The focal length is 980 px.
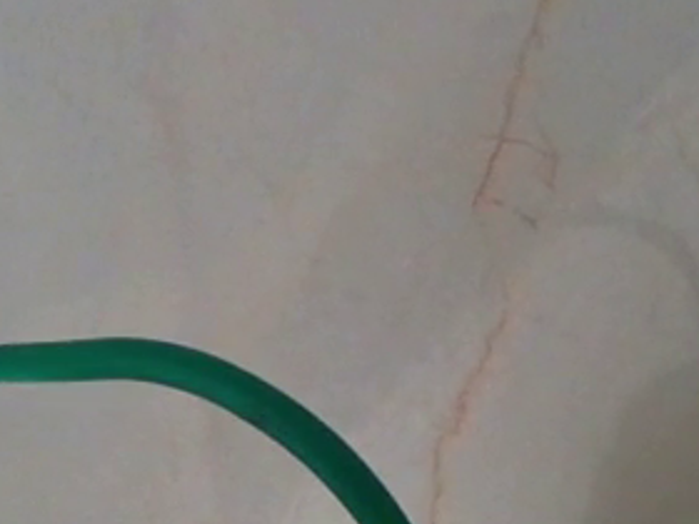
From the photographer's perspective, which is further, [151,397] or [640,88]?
[151,397]

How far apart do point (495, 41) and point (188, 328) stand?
0.182 ft

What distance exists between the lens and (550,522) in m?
0.10

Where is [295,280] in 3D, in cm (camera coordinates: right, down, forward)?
(-0.6, 0.2, 11.7)

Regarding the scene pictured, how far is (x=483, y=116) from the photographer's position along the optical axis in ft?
0.33

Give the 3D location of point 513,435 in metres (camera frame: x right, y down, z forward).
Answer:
(0.018, 0.019, 0.104)

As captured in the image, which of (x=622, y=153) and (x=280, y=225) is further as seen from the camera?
(x=280, y=225)

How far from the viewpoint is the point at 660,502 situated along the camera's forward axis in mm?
95

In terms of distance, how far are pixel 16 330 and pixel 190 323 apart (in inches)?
1.41

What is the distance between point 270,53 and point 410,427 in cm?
4.5

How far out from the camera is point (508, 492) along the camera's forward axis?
4.12 inches

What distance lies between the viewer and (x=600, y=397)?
9.7cm

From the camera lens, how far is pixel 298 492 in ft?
0.40

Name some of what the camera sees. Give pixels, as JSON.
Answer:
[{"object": "green wire", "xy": [313, 452]}]

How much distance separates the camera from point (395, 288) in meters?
0.11

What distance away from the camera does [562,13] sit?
94mm
